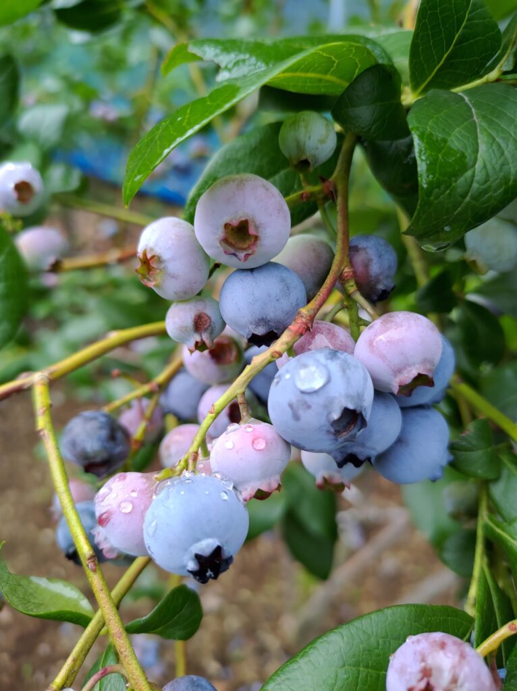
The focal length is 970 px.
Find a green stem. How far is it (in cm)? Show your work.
Pixel: (478, 551)
Edges: (472, 616), (484, 484)
Size in pixels = √((484 - 472)² + (616 - 484)²) = 133 px
Actual size ≈ 2.5 cm
Distance = focal length × actual size / size in pixels = 970 × 2.5 / 133 = 18.2 cm
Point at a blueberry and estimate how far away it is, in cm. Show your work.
Pixel: (195, 526)
Edges: (181, 574), (210, 476)
Size in pixels = √((210 - 181)² + (574 - 476)²) = 102 px
Actual size ≈ 1.5 cm
Distance = focal length × actual size / size in pixels = 970 × 1.5 / 102 = 14.3 cm
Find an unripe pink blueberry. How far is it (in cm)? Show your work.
Pixel: (241, 221)
Edges: (196, 212), (289, 229)
Size in pixels = √((289 - 196)² + (229 - 212)²) = 95 px
Actual size ≈ 1.5 cm
Distance = focal length × actual size / size in pixels = 970 × 1.5 / 95 = 15.3 cm
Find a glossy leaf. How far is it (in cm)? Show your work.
Pixel: (172, 615)
Edges: (127, 632), (200, 603)
Size in pixels = √((200 - 127)² + (632 - 603)²) = 79 px
Actual size ≈ 1.4 cm
Distance = focal length × actual size / size in pixels = 970 × 1.4 / 79 = 17.2 cm
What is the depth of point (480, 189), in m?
0.158
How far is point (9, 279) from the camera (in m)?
0.226
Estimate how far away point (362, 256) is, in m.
0.174
